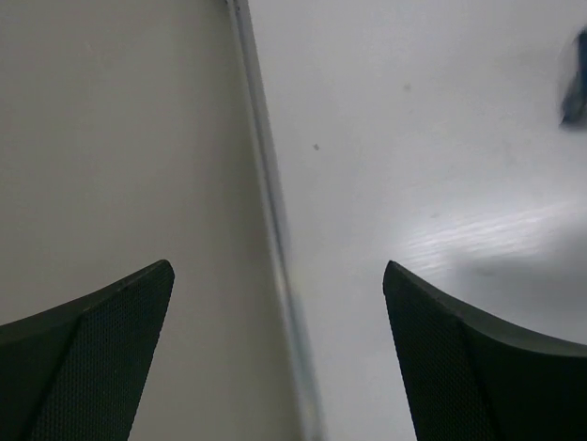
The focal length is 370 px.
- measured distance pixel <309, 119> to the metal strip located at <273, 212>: 0.106 m
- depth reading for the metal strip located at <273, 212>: 0.407 m
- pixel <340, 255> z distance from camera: 0.355 m
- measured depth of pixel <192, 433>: 0.326 m
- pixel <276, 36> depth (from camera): 0.417 m
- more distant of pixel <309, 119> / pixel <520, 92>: pixel <309, 119>
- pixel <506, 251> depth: 0.277 m
